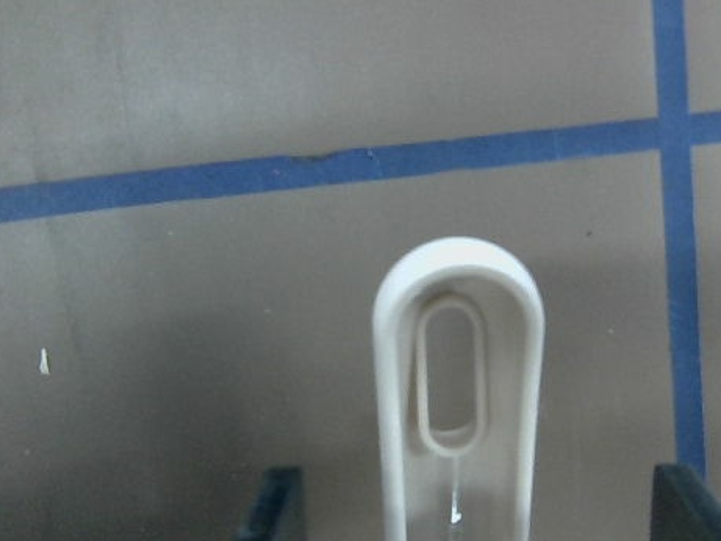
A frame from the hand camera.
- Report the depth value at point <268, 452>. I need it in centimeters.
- I'd estimate 23.2 cm.
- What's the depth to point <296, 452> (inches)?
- Looks like 9.1 in.
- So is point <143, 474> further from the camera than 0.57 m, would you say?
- no
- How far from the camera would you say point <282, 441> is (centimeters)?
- Point <282, 441> sits about 23.1 cm away.
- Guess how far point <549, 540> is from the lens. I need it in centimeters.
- I'd say 23.3 cm.
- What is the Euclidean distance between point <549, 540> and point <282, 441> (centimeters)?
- Close to 9.4 cm.
